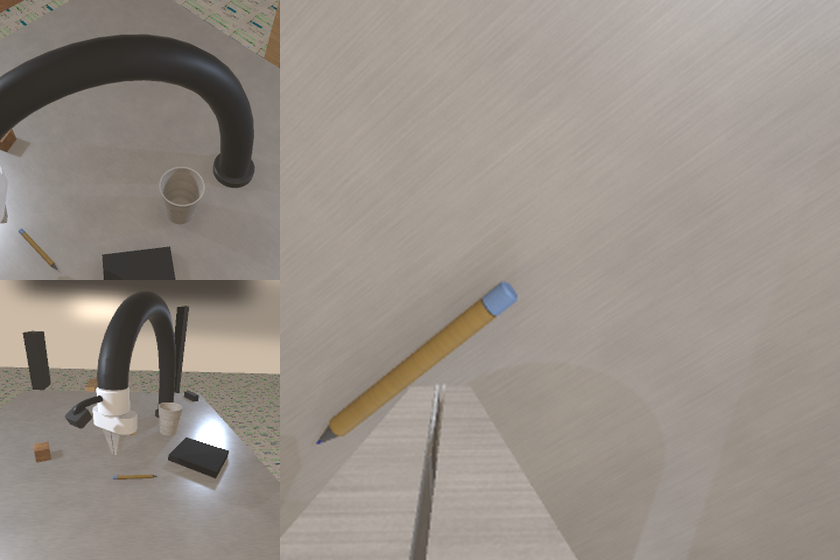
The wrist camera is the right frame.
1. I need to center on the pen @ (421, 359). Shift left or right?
left
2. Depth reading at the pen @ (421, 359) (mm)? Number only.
234
